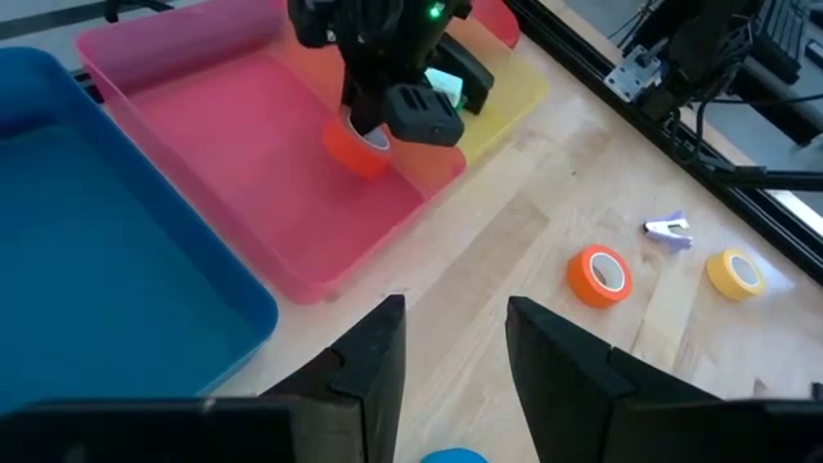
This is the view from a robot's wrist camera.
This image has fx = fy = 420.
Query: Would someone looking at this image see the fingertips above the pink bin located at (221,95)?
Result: No
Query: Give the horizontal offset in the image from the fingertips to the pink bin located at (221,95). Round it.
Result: Left 19 centimeters
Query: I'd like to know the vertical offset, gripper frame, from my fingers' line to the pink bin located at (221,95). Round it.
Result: Up 5 centimeters
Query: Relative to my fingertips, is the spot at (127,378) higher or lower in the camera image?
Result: Lower
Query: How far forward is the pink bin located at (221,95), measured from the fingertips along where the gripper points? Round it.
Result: 31 centimeters
